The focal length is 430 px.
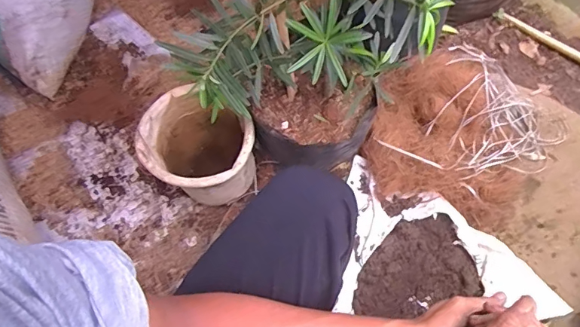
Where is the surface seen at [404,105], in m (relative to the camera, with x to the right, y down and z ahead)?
(0.238, -0.121, 0.896)

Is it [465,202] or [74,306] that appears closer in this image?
[74,306]

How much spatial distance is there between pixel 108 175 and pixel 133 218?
12.6 cm

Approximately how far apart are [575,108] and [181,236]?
3.088 ft

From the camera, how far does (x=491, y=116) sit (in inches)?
34.17

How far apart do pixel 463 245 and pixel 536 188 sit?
221mm

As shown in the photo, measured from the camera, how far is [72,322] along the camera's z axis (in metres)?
0.273

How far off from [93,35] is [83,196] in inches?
17.96

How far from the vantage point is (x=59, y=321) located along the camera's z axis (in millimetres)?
255

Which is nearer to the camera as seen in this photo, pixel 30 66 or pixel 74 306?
pixel 74 306

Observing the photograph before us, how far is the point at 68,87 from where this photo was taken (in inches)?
41.92

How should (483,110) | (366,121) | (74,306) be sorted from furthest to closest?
(483,110) → (366,121) → (74,306)

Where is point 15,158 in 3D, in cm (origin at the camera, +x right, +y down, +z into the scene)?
(-61.0, -1.1, 96.2)

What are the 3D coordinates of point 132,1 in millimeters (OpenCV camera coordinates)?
(-443, -455, 1214)

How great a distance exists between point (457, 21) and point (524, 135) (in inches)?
14.22

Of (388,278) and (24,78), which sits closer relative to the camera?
(388,278)

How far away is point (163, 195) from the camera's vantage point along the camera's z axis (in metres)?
0.941

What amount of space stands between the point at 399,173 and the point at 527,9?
25.69 inches

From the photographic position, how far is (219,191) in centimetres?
83.8

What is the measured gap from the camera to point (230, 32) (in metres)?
0.587

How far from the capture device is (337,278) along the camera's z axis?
503mm

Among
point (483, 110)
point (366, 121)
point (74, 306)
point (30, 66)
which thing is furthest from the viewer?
point (30, 66)

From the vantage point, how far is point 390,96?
2.977 feet
